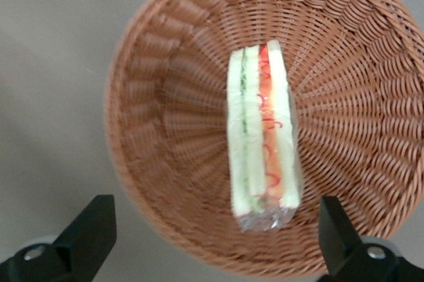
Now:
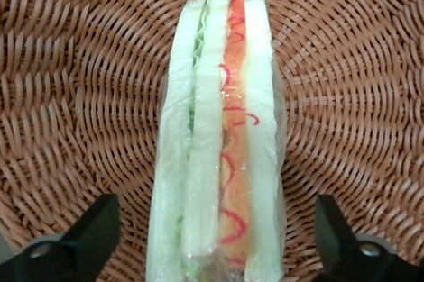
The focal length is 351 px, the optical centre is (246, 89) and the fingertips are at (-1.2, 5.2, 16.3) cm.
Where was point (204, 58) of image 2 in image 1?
[248, 90]
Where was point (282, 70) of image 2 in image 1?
[296, 90]
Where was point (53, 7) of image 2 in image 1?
[149, 63]
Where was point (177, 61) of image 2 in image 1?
[232, 93]
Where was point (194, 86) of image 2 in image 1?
[244, 108]
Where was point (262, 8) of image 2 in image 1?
[279, 56]
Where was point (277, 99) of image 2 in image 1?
[291, 112]
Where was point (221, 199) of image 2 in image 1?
[265, 167]
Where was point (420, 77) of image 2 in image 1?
[387, 86]
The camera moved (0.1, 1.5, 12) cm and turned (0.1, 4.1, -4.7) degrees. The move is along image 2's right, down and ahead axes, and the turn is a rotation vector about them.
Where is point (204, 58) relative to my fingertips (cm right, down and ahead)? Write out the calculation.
Match in image 1: (248, 90)
Lens distortion: small
Corrected for the turn = (248, 90) rotated by (-0.1, -4.1, 4.7) degrees = (223, 90)
Shift in y = 90 - 58 = 32 px
Pixels from centre = 90 - 89 = 1 px
Depth = (focal length * move down - pixels from centre * move ahead) / shift = (351 * 1.5 - 1 * 12) / 32 = (526.5 - 12) / 32 = 514.5 / 32 = 16.1 cm
Right of the camera = (x - centre x) * depth / focal length = (204 - 246) * 16.1 / 351 = -1.9 cm
Down from the camera = (y - centre y) * depth / focal length = (58 - 89) * 16.1 / 351 = -1.4 cm
From the fingertips = (right, down, depth) - fingertips = (-1.9, -1.4, 16.1) - (-1.2, 5.2, 16.3) = (-0.7, -6.6, -0.2) cm
Between the fingers? no
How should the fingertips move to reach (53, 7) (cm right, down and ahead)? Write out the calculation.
Match in image 1: (149, 63)
Lens distortion: small
Corrected for the turn = (149, 63) rotated by (-0.1, -4.1, 4.7) degrees = (124, 54)
Shift in x = 124 - 53 = 71 px
Pixels from centre = 124 - 246 = -122 px
Depth = (focal length * move right - pixels from centre * move ahead) / shift = (351 * 0.1 - (-122) * 12) / 71 = (35.1 - (-1464)) / 71 = 1499.1 / 71 = 21.1 cm
Right of the camera = (x - centre x) * depth / focal length = (53 - 246) * 21.1 / 351 = -11.6 cm
Down from the camera = (y - centre y) * depth / focal length = (7 - 89) * 21.1 / 351 = -4.9 cm
From the fingertips = (right, down, depth) - fingertips = (-11.6, -4.9, 21.1) - (-1.2, 5.2, 16.3) = (-10.4, -10.1, 4.8) cm
Between the fingers? no
